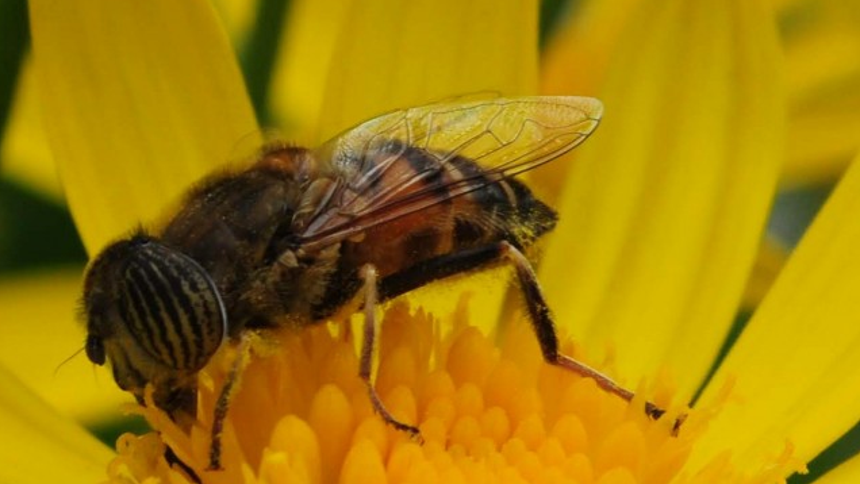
1. Estimate depth: the point at column 610, row 230.
(a) 17 cm
(b) 9 cm
(c) 32 cm
(b) 9 cm
2. Report the point-to-point distance between the insect on flower near column 331, row 244 and the point at column 670, row 326. Round it.
1 cm
3. Estimate depth: the insect on flower.
(a) 5 cm
(b) 16 cm
(c) 9 cm
(c) 9 cm
4. how far away is the point at column 610, row 230 from the point at column 277, row 284
Round it.
1 cm
5. please estimate depth for the point at column 670, row 326
(a) 36 cm
(b) 9 cm
(c) 18 cm
(b) 9 cm
